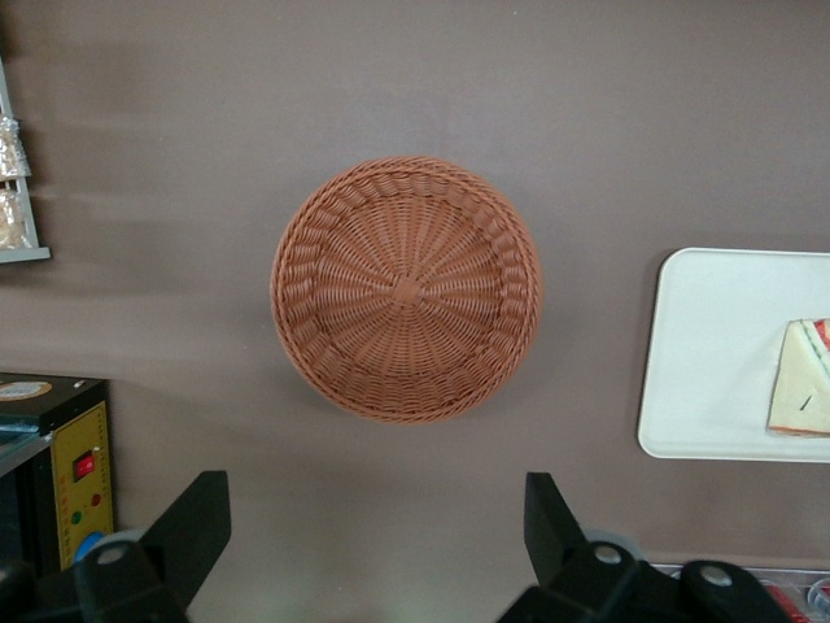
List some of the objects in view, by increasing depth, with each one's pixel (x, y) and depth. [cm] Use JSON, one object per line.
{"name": "black and yellow machine", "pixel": [56, 488], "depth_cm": 53.1}
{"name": "clear plastic packet", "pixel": [13, 235], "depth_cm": 55.1}
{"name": "gray rack", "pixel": [36, 252], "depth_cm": 56.6}
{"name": "round wicker basket", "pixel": [405, 290], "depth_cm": 58.6}
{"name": "white rectangular tray", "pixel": [721, 318], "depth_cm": 60.6}

